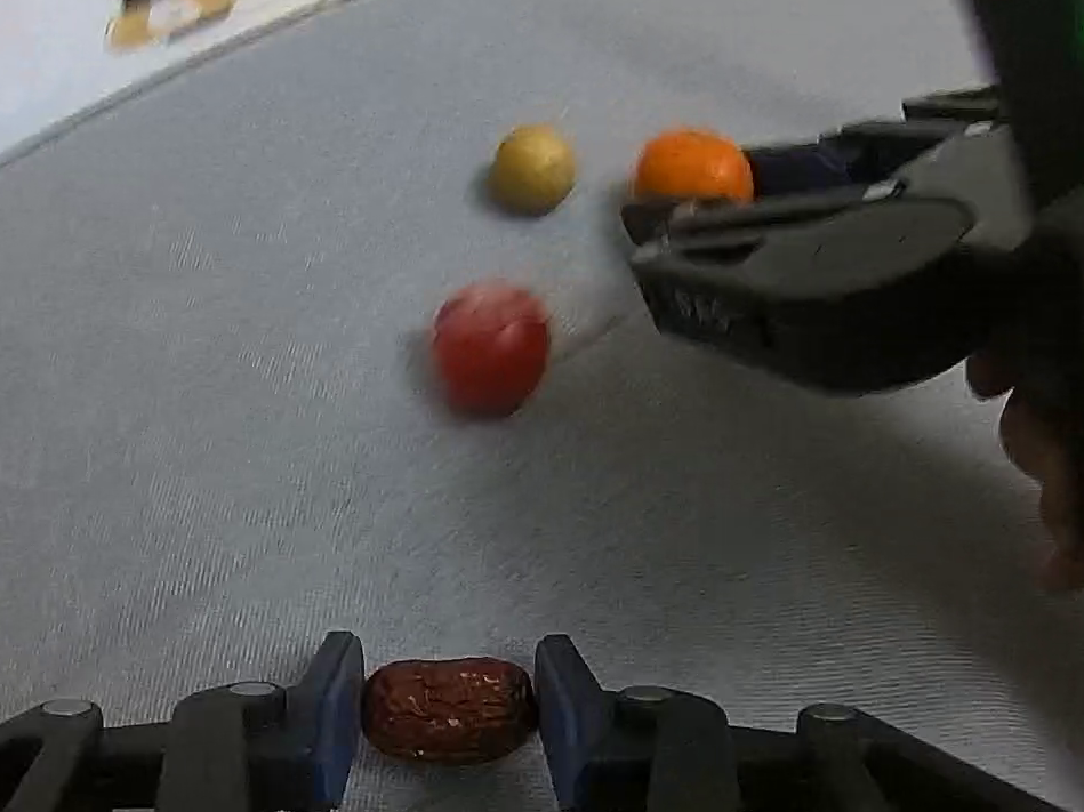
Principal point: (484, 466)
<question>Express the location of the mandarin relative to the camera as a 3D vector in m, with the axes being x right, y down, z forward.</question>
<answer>[0.067, -0.081, 0.226]</answer>
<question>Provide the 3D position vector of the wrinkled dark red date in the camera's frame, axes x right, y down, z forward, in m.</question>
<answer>[-0.001, 0.044, 0.137]</answer>
